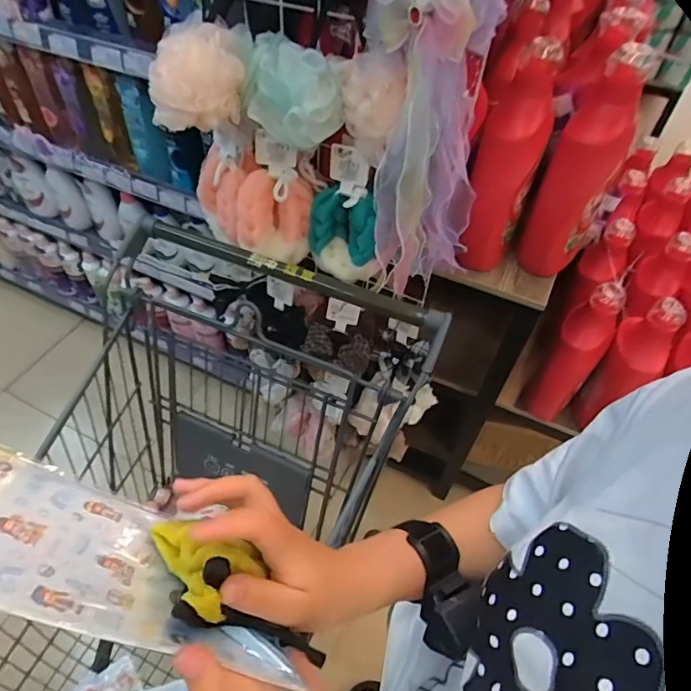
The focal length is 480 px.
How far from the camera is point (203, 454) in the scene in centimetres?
86.9

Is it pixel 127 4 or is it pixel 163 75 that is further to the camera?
pixel 127 4

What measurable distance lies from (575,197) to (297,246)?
0.450 metres

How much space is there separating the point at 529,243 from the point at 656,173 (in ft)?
2.305

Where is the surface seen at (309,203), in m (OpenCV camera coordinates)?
(-0.057, -0.223, 0.748)

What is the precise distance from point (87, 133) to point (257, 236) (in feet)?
2.375

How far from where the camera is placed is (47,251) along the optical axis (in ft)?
5.374

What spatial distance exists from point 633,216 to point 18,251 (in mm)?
1999

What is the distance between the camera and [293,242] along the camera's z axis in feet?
2.713

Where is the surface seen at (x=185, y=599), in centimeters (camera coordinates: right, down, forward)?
(-8.6, 13.6, 25.5)

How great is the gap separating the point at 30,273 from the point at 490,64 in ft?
5.893

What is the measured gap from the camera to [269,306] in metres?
0.975

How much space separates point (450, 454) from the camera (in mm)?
1505

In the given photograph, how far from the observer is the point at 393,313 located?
670 millimetres

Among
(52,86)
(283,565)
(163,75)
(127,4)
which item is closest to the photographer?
(283,565)

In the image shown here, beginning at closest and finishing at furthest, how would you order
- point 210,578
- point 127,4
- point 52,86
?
1. point 210,578
2. point 127,4
3. point 52,86

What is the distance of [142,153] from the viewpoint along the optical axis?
113.4cm

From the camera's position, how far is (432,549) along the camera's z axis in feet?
1.272

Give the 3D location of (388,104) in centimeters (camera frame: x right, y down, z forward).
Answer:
(5.3, -29.4, 58.1)

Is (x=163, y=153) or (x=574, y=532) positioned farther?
(x=163, y=153)

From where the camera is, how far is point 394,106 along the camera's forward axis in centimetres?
58.4

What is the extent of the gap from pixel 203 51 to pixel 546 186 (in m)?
0.518

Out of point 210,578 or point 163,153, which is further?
point 163,153
